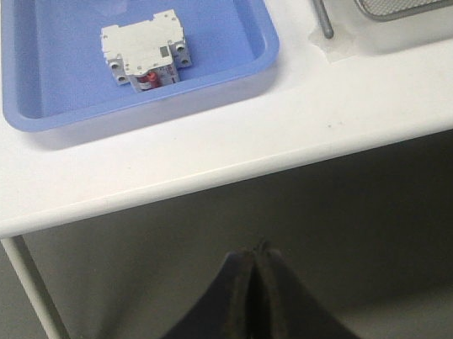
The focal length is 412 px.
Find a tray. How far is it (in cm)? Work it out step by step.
Position in the image: (260, 59)
Edge pixels: (2, 66), (270, 66)
Apparent span = 270 - 2 = 268 px
Actual span ≈ 25.7 cm
Distance from the camera = focal length × actual span / apparent span = 412 × 25.7 / 268 = 39.5 cm
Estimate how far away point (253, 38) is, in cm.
41.2
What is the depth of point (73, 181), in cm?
37.0
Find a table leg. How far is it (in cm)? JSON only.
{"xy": [35, 303], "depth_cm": 92.2}
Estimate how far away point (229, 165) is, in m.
0.366
